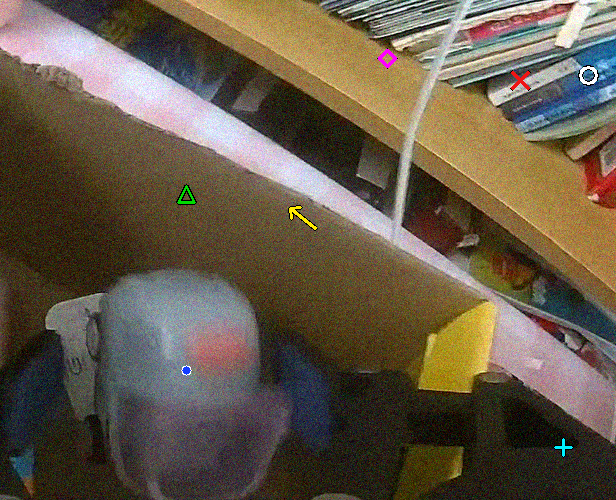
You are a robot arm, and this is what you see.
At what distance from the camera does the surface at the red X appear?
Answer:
34.8 cm.
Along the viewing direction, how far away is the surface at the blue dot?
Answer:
11.2 cm.
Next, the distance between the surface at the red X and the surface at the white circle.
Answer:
4.8 cm.
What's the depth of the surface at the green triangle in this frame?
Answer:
15.7 cm.
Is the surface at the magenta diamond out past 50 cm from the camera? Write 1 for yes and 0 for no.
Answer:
0
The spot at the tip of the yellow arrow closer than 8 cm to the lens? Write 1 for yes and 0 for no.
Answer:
0
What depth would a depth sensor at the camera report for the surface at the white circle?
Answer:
32.1 cm.
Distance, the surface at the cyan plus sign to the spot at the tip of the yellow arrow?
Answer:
9.6 cm.
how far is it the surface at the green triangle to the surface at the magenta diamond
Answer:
23.5 cm.
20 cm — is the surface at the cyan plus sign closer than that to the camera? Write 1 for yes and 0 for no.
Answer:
1
